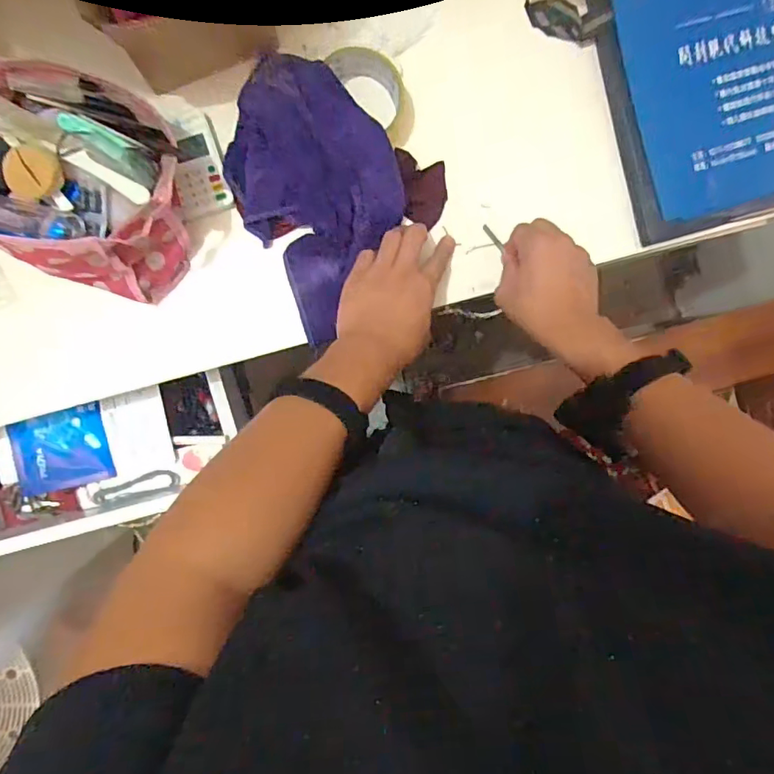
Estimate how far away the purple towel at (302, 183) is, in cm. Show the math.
Edge pixels: (272, 55), (319, 350)
True size ≈ 27.8 cm
Apparent size = sqrt((319 - 272)^2 + (350 - 55)^2) = 299 px
Focal length ≈ 530 px
Distance from the camera = focal length * true size / apparent size = 530 * 27.8 / 299 = 49.3 cm
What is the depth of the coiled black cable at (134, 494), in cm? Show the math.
Edge pixels: (90, 498), (181, 476)
True size ≈ 11.0 cm
Apparent size = sqrt((181 - 90)^2 + (498 - 476)^2) = 94 px
Distance from the camera = focal length * true size / apparent size = 530 * 11.0 / 94 = 62.0 cm
